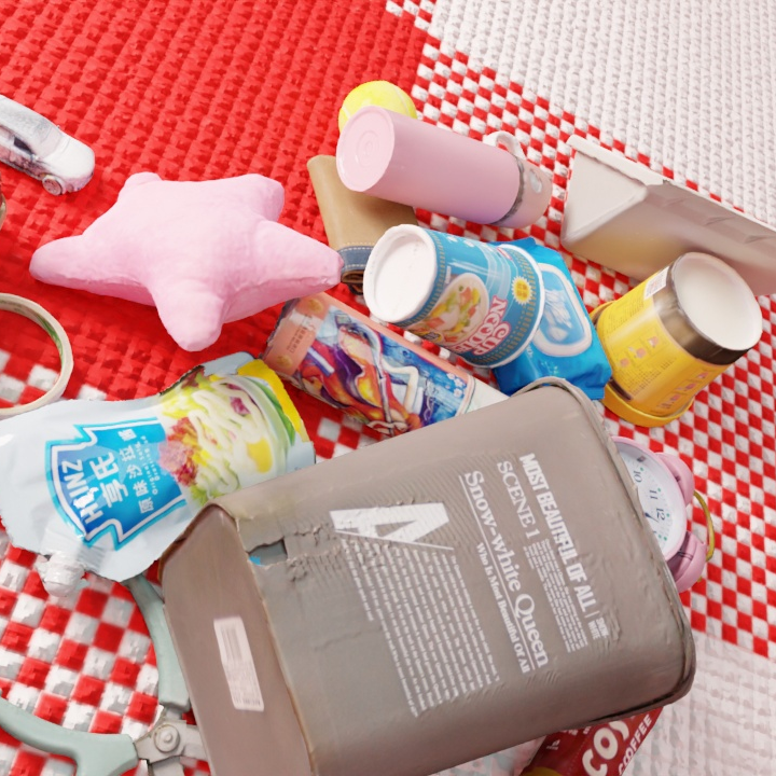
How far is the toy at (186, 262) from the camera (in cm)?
66.0
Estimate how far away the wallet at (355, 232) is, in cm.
78.7
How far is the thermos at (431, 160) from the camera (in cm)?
80.4
